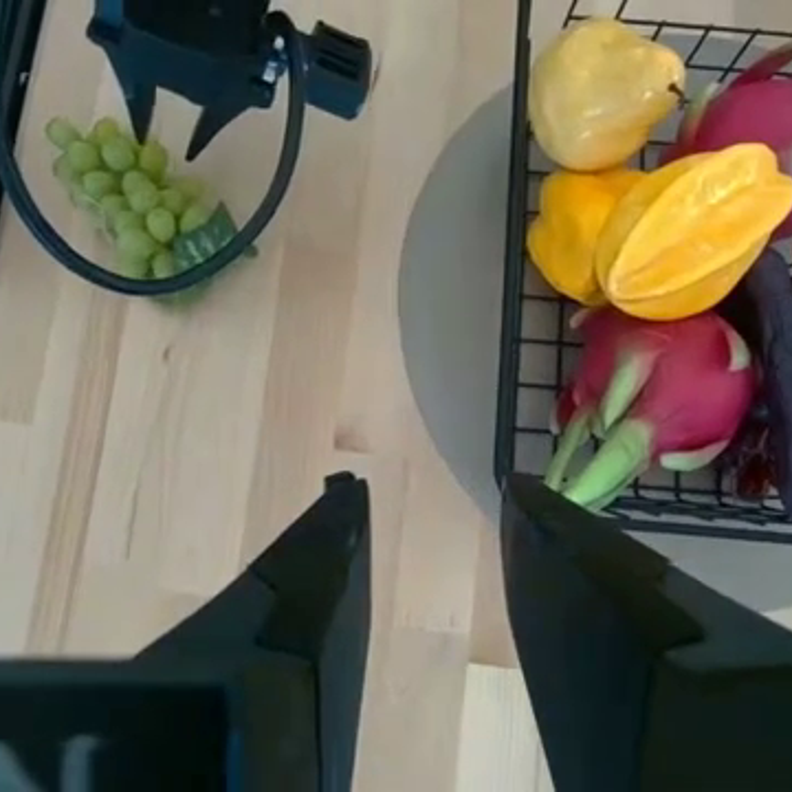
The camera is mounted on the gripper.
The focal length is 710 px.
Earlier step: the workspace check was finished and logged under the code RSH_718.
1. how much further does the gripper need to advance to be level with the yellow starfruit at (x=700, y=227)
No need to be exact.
Around 10 in to go.
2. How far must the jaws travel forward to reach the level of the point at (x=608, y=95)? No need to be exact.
Close to 12 in.
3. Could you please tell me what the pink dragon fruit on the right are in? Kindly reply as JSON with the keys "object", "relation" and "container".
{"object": "pink dragon fruit", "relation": "in", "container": "black wire basket"}
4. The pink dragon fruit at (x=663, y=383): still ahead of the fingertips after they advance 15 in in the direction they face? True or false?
False.
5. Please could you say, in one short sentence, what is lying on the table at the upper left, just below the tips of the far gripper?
It is a bunch of green grapes.
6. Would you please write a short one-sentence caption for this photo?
Two black robot grippers work over a wooden table with a bunch of green grapes and a wire basket of colourful fruit.
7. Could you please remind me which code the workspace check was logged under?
RSH_718
